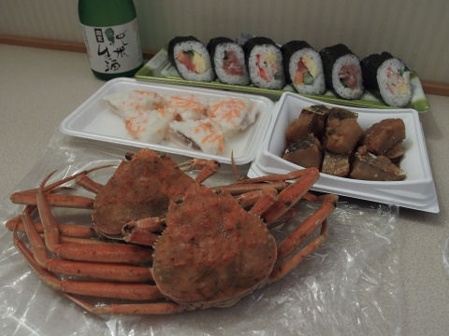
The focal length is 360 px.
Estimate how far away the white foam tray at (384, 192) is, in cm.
33.0
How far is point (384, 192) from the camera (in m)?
0.316
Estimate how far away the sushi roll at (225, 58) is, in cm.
42.1
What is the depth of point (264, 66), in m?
0.396
